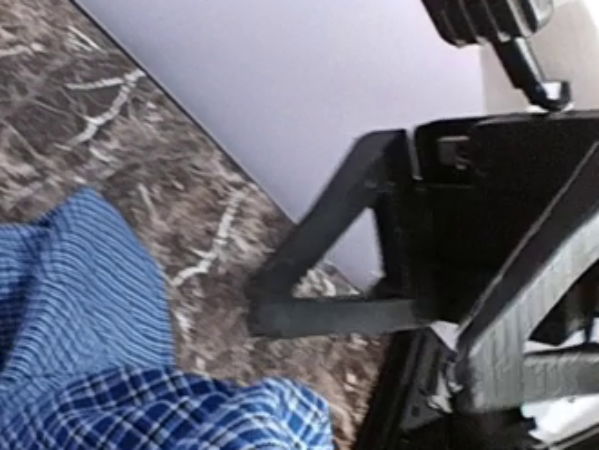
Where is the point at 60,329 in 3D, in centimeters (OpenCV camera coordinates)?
(-12.8, 5.6, 31.4)

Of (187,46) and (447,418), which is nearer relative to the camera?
(447,418)

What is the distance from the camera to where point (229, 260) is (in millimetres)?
584

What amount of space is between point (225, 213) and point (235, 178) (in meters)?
0.06

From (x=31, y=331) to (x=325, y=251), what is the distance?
0.634ft

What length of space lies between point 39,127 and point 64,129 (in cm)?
2.6

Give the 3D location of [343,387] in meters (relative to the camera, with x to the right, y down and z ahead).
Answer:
(0.046, 0.158, 0.598)

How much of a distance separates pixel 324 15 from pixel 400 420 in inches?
16.90

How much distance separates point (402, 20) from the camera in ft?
2.03

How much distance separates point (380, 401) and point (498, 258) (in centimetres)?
47.8

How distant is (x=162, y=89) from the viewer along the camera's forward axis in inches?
26.93

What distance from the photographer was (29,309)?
0.31 meters

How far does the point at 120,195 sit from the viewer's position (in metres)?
0.53

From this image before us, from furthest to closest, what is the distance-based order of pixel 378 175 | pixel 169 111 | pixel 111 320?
pixel 169 111, pixel 111 320, pixel 378 175

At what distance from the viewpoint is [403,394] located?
2.126 ft

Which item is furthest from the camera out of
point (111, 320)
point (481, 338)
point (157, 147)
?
point (157, 147)

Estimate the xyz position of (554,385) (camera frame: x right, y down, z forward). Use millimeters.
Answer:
(55, 33, 122)

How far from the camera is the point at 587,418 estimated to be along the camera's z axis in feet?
2.56

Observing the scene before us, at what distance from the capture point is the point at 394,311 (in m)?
0.20

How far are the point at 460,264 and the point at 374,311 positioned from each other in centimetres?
3.5

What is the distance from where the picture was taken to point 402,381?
0.66m

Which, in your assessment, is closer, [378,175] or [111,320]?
[378,175]

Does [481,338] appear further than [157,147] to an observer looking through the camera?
No
